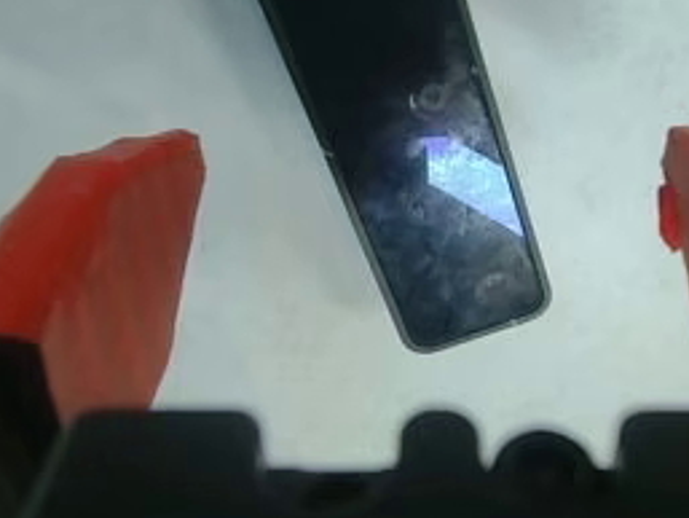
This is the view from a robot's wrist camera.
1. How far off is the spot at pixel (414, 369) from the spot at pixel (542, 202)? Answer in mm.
about 44 millimeters
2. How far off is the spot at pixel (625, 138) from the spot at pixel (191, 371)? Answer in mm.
about 94 millimeters
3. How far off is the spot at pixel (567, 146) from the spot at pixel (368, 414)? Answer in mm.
about 69 millimeters
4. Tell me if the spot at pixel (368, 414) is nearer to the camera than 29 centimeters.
yes
